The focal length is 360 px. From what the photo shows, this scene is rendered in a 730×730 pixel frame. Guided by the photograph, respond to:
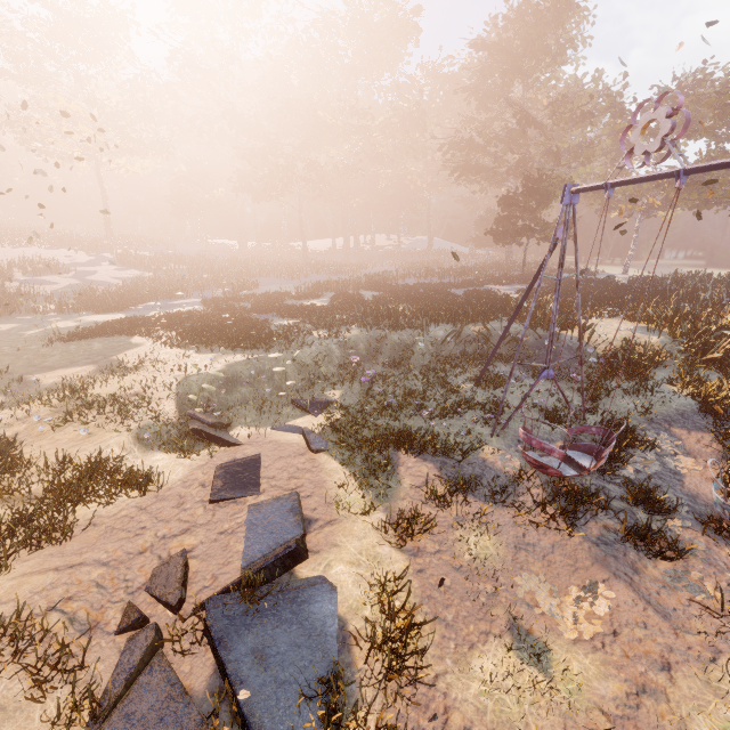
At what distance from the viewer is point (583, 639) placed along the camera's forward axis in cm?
511

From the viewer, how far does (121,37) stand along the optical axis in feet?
140

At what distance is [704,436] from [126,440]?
598 inches

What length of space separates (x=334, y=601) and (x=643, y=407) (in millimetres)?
10570

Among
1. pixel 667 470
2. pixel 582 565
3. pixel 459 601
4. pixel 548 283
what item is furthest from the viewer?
pixel 548 283

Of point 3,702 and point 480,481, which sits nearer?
point 3,702

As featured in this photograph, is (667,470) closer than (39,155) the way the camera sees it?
Yes

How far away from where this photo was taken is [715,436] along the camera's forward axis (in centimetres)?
923

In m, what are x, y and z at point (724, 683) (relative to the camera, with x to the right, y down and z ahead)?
(4.35, 3.85, 4.41)

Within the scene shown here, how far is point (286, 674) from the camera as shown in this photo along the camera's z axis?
452 centimetres

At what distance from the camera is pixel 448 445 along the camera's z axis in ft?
29.7

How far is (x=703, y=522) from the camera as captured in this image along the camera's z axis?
7004 millimetres

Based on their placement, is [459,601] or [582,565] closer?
[459,601]

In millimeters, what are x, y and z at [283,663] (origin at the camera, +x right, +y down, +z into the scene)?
(-1035, 3786, 4633)

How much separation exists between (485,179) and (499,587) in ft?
148

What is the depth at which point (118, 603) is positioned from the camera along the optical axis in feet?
18.5

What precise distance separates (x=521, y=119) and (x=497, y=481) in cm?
3849

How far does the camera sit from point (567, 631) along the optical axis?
5270 millimetres

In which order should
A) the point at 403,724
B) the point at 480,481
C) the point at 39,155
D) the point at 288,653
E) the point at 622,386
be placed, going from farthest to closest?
the point at 39,155, the point at 622,386, the point at 480,481, the point at 288,653, the point at 403,724

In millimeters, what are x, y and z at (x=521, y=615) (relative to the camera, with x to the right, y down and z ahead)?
(2328, 3716, 5418)

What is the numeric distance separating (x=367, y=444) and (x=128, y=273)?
129 feet

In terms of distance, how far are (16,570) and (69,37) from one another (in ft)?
187

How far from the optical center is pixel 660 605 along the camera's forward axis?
5.49 m
